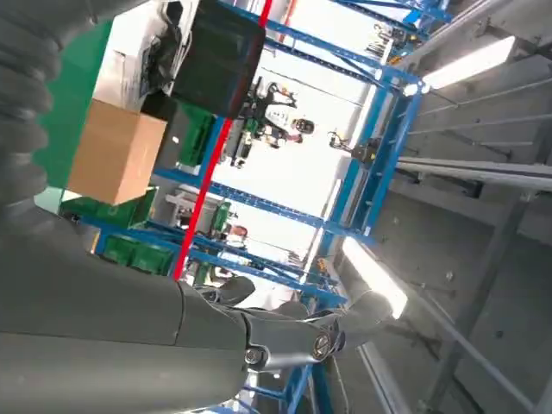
Compute the depth of the surface at [121, 153] in camera coordinates. Measure in centimetres. Tell me briefly.
Answer: Close to 84 cm.
How far is the surface at [84, 175] from the surface at [103, 180], in centimetres? Tell me briefly.
Answer: Around 4 cm, point to point.
Calculate the distance from the surface at [121, 153] to the surface at [156, 109]. Measure in centimetres. Tell me briefly.
Answer: Roughly 37 cm.
